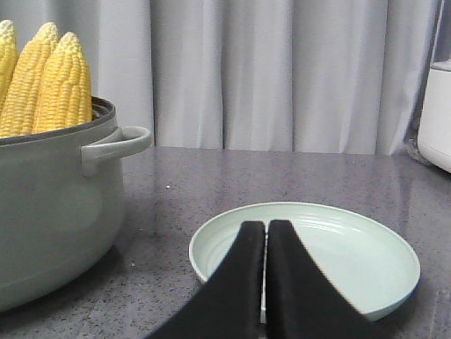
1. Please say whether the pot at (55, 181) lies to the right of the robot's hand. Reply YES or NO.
NO.
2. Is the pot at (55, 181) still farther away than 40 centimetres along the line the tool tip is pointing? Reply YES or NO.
NO.
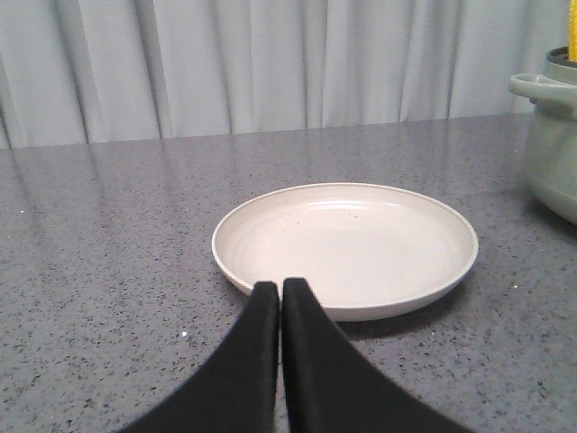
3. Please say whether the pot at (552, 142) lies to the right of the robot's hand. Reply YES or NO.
YES.
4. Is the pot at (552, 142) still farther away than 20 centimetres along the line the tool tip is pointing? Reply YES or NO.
YES.
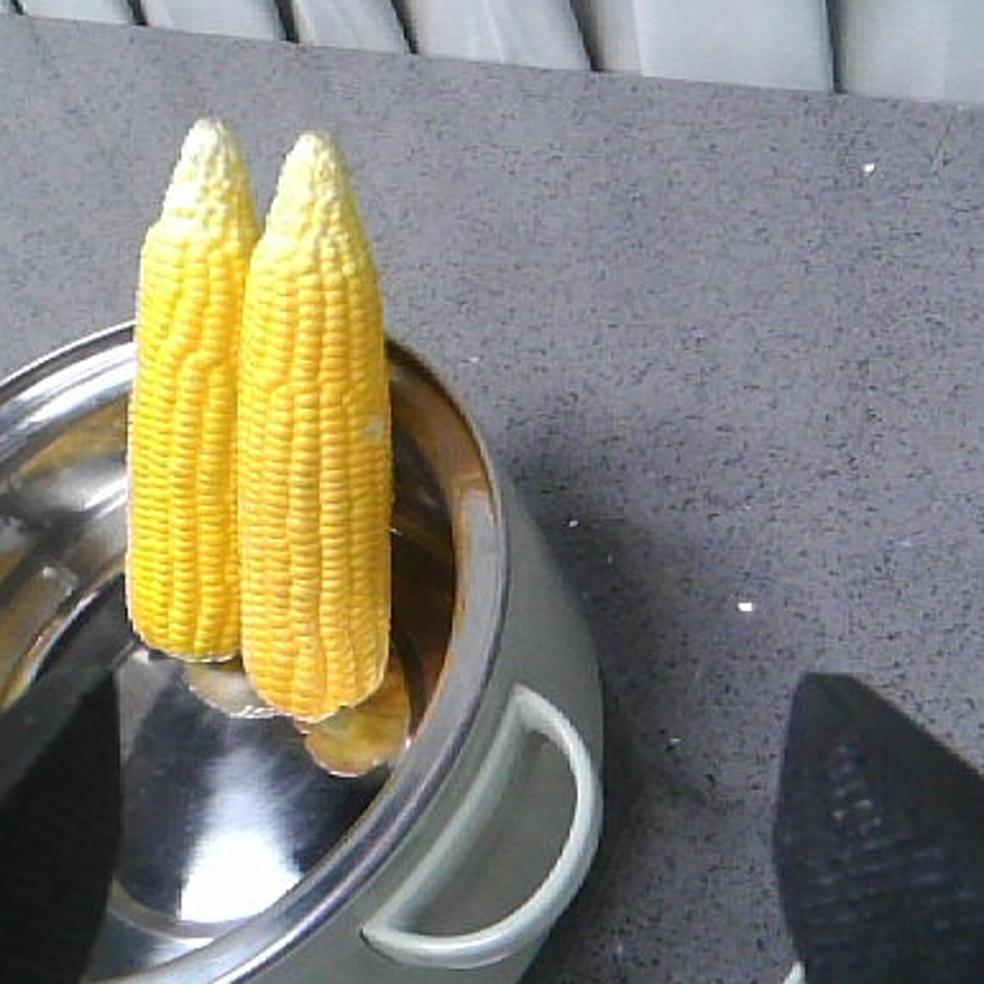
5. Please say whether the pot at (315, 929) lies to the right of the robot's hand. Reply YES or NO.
NO.
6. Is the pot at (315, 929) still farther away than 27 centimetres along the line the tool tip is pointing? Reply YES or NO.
NO.
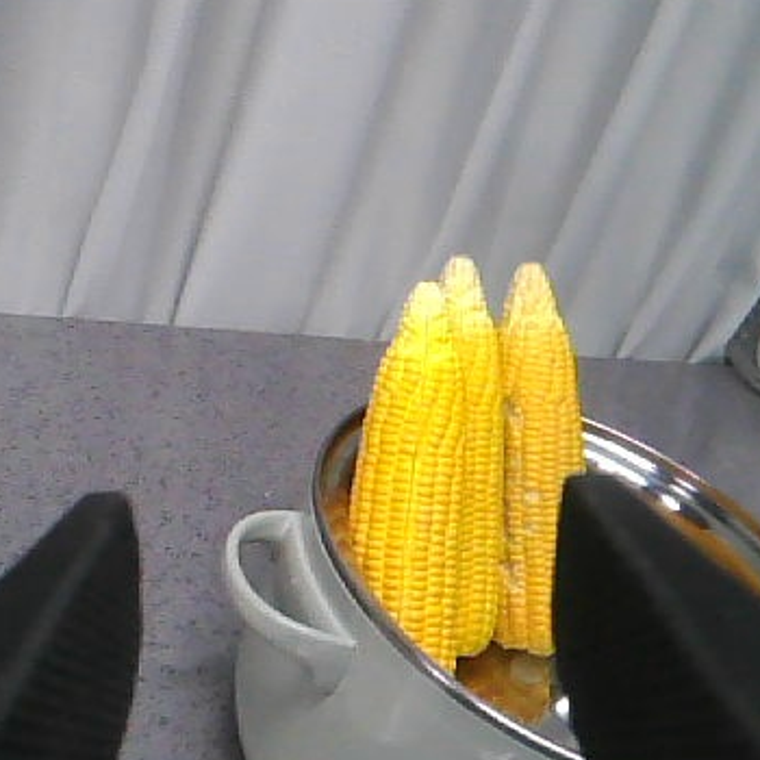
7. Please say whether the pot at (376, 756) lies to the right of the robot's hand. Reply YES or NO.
YES.
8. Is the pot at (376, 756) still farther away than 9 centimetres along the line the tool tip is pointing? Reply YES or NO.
YES.
